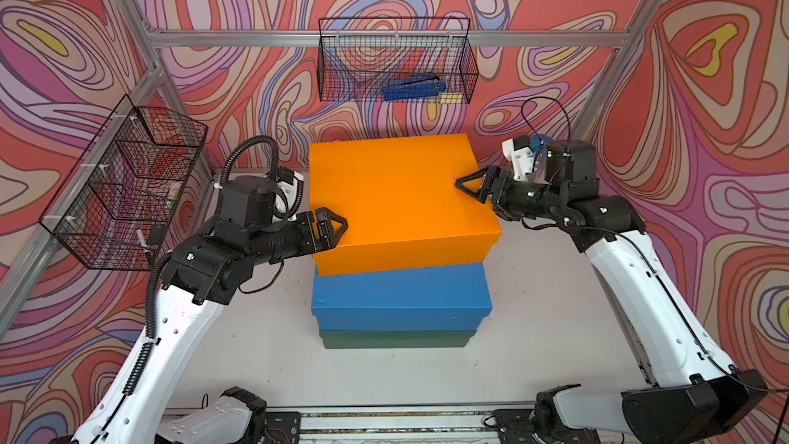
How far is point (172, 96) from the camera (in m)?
1.016
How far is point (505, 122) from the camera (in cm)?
113.5
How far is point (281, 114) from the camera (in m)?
1.107
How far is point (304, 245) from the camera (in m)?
0.570
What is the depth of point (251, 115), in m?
1.104
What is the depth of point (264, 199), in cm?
48.1
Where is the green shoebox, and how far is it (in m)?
(332, 338), 0.803 m
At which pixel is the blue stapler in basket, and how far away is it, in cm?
(434, 86), 87.9 cm
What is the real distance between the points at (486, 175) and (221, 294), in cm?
45.4
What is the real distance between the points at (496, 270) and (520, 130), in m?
0.460
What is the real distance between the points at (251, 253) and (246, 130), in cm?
77.3
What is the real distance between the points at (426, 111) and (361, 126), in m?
0.206
